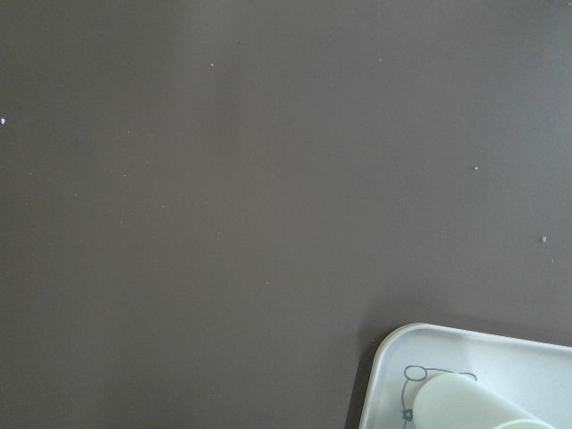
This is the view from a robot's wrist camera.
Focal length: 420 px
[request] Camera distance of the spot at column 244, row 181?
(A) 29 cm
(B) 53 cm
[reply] A
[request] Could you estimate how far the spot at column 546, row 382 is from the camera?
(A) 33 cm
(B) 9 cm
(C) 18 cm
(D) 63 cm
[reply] A
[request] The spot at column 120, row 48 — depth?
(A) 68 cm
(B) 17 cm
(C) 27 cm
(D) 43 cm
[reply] C
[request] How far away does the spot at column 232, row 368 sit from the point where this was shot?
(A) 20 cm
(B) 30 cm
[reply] B
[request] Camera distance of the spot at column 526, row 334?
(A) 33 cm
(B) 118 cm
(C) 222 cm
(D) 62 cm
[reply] A
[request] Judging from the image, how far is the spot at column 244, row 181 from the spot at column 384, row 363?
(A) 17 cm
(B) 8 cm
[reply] A
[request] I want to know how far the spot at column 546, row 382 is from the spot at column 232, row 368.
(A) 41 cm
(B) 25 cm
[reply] B
